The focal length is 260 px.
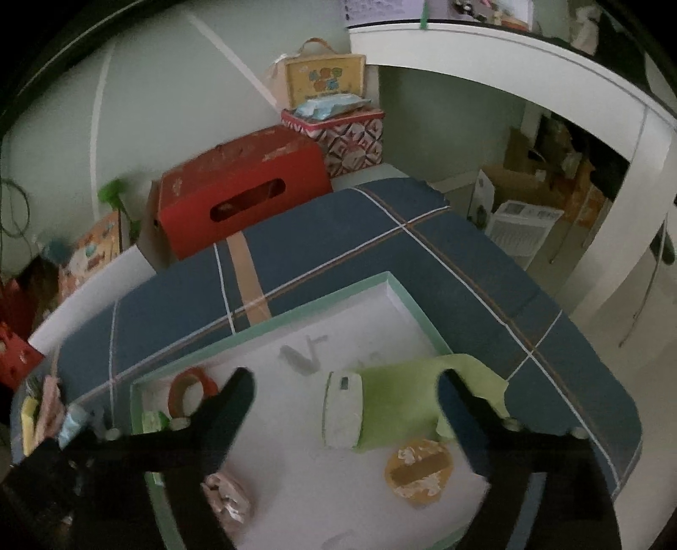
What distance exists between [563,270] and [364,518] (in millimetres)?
1187

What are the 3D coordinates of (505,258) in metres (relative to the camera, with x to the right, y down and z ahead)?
(0.207, -0.051, 0.284)

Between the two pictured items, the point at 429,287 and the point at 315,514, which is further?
the point at 429,287

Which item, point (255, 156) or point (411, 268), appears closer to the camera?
point (411, 268)

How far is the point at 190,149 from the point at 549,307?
0.778 meters

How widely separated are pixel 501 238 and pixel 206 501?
0.659m

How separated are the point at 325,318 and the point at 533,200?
20.55 inches

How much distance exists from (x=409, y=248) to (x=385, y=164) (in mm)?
422

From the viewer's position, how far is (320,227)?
1.113 ft

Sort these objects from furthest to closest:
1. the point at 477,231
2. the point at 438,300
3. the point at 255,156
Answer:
1. the point at 255,156
2. the point at 477,231
3. the point at 438,300

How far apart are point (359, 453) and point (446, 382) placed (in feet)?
0.423

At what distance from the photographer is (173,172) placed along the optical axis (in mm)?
458

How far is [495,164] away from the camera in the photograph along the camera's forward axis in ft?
3.828

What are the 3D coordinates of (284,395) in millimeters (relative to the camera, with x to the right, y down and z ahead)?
(-51, 85, 212)

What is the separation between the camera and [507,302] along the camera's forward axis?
0.243 metres

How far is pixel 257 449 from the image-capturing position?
185mm

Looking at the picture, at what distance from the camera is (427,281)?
0.267 m

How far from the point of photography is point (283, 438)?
190 millimetres

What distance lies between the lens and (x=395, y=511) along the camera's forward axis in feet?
0.490

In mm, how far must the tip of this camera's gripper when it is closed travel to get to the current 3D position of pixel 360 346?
106

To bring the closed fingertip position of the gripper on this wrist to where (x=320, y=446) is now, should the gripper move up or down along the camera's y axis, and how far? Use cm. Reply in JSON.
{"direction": "down", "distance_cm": 8.3}

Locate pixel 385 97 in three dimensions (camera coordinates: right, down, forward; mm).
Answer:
(138, -651, 649)

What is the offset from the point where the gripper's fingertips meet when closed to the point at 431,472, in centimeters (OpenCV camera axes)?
(6.4, 9.1, 2.2)

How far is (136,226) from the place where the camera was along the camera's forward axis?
442mm

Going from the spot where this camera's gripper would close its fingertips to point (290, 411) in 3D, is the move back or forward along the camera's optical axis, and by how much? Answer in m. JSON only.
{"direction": "forward", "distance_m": 0.074}

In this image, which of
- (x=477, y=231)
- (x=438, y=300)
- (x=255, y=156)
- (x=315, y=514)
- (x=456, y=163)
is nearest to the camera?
(x=315, y=514)
